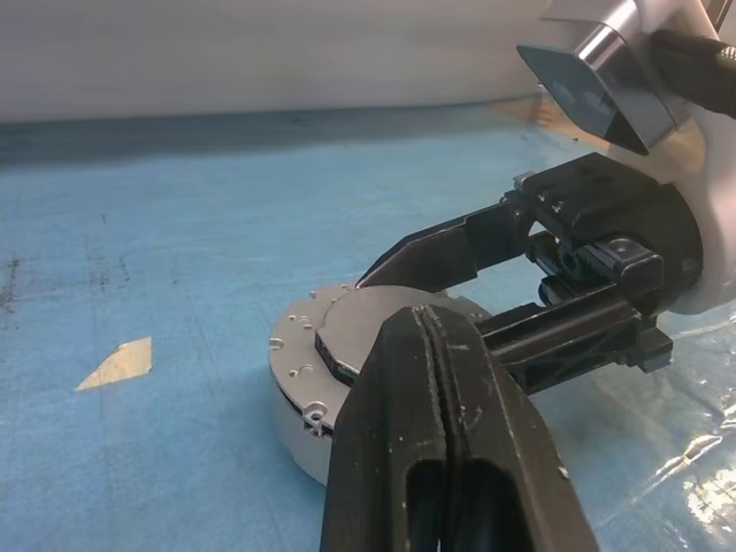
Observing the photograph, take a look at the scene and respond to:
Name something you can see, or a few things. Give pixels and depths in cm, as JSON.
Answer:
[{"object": "motor housing", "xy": [303, 385], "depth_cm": 15.0}]

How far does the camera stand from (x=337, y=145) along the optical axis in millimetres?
527

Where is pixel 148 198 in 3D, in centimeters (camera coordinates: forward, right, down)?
(36.6, -18.0, -6.5)

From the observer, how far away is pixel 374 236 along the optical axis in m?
0.336

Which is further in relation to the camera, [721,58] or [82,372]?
[82,372]

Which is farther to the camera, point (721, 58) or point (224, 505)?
point (224, 505)

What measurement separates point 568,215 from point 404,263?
0.064m

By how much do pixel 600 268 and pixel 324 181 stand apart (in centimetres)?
32.3

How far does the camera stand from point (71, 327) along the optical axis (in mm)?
228

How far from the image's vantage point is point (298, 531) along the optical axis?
14.6cm

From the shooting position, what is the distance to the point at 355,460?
0.060 metres

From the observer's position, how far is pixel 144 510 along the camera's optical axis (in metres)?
0.150

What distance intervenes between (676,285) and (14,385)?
261mm

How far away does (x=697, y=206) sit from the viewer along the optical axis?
13.9cm

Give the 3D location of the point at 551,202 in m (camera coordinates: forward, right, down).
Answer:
(0.157, 0.063, -0.026)

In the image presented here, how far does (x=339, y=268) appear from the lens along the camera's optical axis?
11.57 inches

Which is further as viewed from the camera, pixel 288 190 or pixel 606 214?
pixel 288 190

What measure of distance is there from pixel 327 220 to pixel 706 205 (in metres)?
0.258
